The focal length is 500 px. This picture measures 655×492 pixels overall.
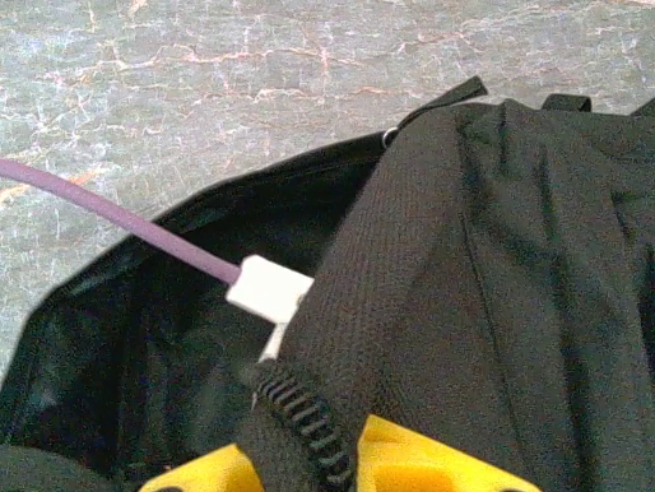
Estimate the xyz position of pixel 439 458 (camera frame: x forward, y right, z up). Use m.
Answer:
(0.072, 0.016, -0.031)

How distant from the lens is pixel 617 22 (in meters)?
0.438

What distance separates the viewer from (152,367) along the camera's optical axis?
28.9 cm

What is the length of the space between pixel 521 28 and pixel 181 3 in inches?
11.72

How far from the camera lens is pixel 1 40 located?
1.364 ft

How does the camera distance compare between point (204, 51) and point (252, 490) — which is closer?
point (252, 490)

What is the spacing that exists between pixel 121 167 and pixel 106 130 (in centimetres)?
3.5

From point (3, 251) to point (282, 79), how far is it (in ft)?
0.821

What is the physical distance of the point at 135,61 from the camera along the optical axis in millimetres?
414

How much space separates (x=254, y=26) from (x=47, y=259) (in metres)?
0.251

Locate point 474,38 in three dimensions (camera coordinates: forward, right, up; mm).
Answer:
(429, 128, 180)

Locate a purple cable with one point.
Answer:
(119, 219)

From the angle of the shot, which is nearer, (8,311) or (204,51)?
(8,311)

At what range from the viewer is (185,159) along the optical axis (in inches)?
15.45

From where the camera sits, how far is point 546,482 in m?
0.209

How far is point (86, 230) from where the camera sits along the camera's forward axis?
1.233 ft

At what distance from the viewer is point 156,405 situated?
0.936ft

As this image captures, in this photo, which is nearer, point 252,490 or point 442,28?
point 252,490
